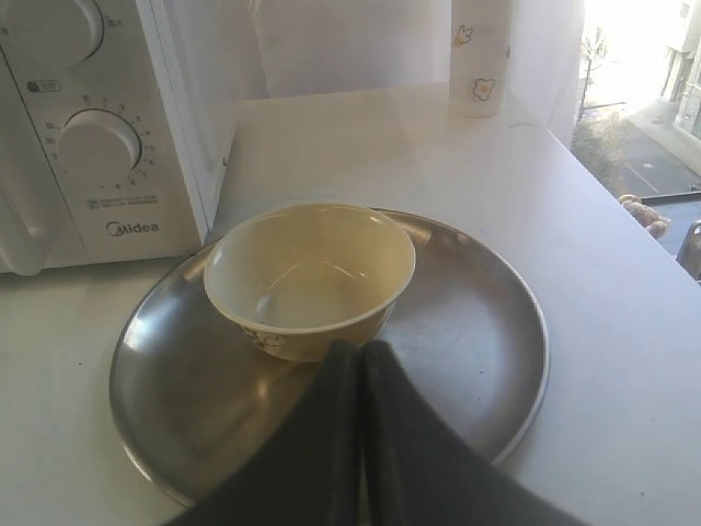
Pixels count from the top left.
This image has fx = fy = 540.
> How far is the spot at (422,107) from me, looking through this camera? No need to be exact.
Looks like 73 centimetres.
> If I'm looking through this camera, how far away is the spot at (151,338)? No need to be exact.
That's 36 centimetres.
> Estimate how far from the lens the spot at (452,150) is. No need to be exact.
The spot at (452,150) sits about 61 centimetres away.
> does the spot at (627,430) sit further than 60 centimetres away from the lens
Return a boolean.
false
> How far from the camera would you say the spot at (393,125) is? No need to be exact.
The camera is 68 centimetres from the spot at (393,125).
